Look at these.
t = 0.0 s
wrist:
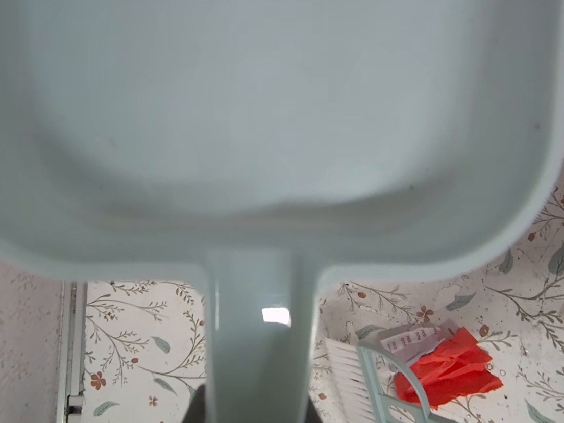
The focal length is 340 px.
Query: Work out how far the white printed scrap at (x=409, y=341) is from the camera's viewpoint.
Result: 359 mm
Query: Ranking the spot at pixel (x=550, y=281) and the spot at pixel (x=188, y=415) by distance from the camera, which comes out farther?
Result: the spot at pixel (x=550, y=281)
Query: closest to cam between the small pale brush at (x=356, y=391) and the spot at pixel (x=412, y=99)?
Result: the spot at pixel (x=412, y=99)
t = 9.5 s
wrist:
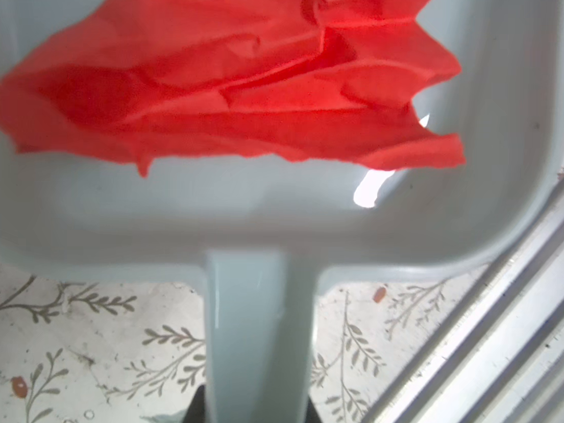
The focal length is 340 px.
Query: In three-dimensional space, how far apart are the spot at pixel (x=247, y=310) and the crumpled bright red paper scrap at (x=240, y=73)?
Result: 52 mm
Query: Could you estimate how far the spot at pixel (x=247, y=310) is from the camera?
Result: 70 mm
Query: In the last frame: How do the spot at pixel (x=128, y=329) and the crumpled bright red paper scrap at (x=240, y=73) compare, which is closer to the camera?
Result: the crumpled bright red paper scrap at (x=240, y=73)
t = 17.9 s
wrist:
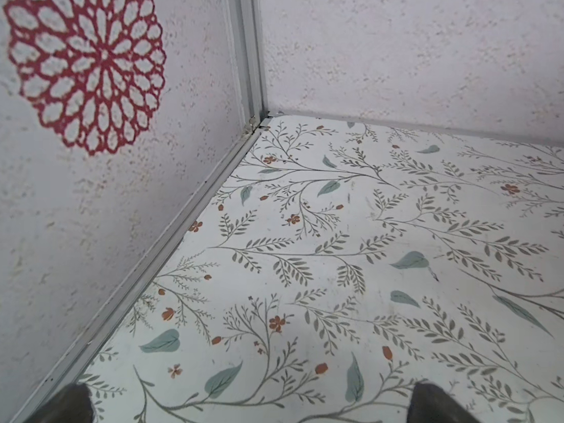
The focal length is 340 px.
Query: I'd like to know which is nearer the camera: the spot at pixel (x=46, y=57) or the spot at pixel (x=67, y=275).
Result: the spot at pixel (x=46, y=57)
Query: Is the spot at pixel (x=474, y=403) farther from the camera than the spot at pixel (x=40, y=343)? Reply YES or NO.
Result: NO
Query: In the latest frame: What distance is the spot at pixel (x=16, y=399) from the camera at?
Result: 290 mm
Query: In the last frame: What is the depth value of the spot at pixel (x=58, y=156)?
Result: 285 mm
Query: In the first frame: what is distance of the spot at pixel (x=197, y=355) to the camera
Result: 372 mm
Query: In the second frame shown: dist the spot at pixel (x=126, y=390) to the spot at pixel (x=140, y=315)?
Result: 39 mm
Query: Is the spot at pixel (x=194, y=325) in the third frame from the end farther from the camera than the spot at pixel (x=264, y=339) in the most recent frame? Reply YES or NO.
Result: YES
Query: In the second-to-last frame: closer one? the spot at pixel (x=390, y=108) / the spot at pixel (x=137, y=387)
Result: the spot at pixel (x=390, y=108)
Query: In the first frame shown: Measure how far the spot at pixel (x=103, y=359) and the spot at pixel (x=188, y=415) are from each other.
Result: 367 mm
